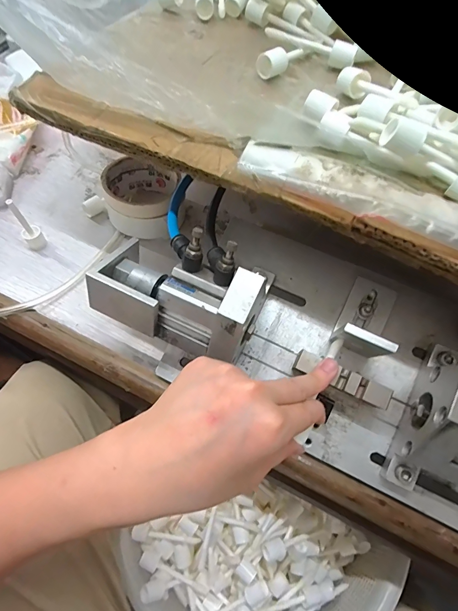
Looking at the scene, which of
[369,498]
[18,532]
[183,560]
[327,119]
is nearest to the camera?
[18,532]

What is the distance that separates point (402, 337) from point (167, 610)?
390 millimetres

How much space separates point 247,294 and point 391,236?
0.314 ft

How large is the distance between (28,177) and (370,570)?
64.3 cm

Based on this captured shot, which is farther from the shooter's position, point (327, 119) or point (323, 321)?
point (323, 321)

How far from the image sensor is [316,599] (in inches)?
15.78

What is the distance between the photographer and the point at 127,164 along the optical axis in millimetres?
392

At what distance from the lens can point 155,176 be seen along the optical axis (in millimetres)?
412

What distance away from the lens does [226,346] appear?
247 millimetres

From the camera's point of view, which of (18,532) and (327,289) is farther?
(327,289)

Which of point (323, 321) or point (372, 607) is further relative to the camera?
point (372, 607)

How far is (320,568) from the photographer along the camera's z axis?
1.430 feet

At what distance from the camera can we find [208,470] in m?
0.173

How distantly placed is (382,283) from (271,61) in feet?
0.665

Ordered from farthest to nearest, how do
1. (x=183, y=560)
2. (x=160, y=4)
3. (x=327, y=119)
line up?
(x=183, y=560) > (x=160, y=4) > (x=327, y=119)

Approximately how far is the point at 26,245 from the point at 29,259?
18mm

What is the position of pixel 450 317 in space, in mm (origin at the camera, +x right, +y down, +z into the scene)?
(186, 10, 290)

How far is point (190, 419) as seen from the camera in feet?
0.602

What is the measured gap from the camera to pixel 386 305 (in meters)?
0.285

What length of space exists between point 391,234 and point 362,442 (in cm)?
16.5

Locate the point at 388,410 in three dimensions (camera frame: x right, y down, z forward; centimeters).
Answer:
(12.7, 8.3, 27.6)

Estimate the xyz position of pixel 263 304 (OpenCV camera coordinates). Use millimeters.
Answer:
(31, -1, 303)

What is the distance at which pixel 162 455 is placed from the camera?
0.584ft
